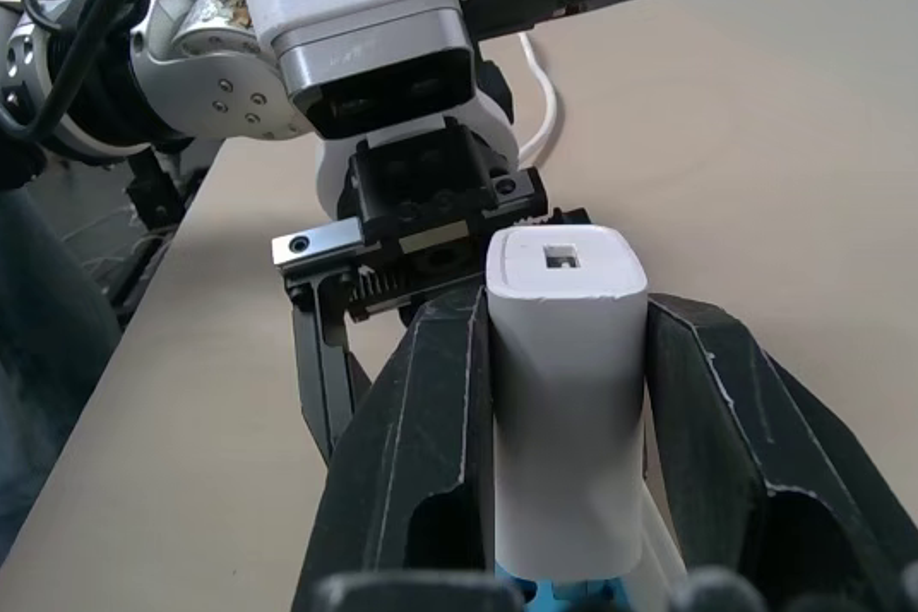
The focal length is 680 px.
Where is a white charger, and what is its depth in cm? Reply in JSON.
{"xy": [567, 379], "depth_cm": 8.8}
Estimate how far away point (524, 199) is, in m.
0.174
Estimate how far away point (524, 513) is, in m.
0.098
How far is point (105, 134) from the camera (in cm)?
26.4
